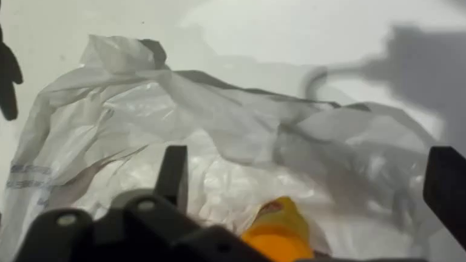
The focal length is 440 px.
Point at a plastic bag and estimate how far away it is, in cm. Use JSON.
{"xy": [326, 154], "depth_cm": 25.8}
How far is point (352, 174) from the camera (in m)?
0.263
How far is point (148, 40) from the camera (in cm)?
31.6
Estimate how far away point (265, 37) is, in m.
0.294
